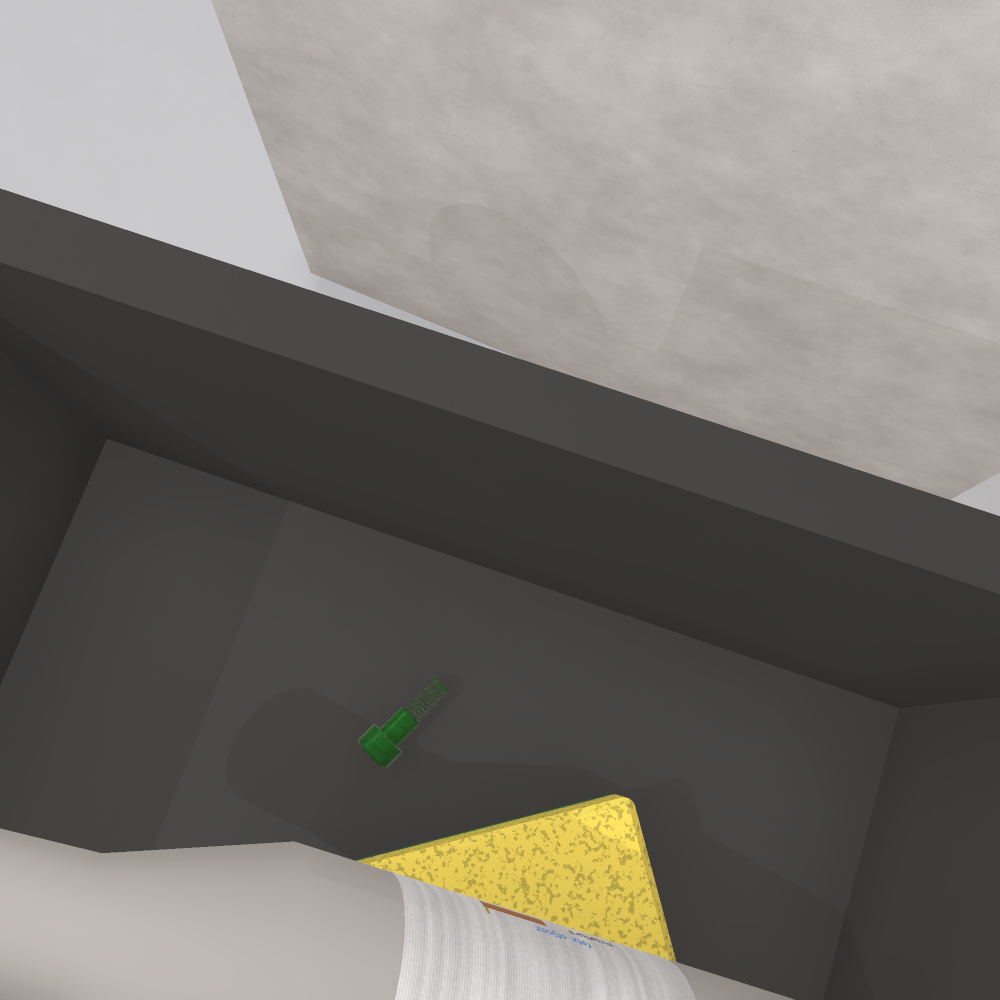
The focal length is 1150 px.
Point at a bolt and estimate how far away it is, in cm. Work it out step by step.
Pixel: (400, 725)
Edge pixels: (370, 755), (441, 684)
Span in pixels = sqrt((441 - 370)^2 + (755 - 684)^2) = 100 px
True span: about 3.0 cm
Distance from the camera = focal length * true span / span in pixels = 1150 * 3.0 / 100 = 34.5 cm
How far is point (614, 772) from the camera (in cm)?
36.0
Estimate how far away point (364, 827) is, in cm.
35.5
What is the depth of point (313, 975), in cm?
22.7
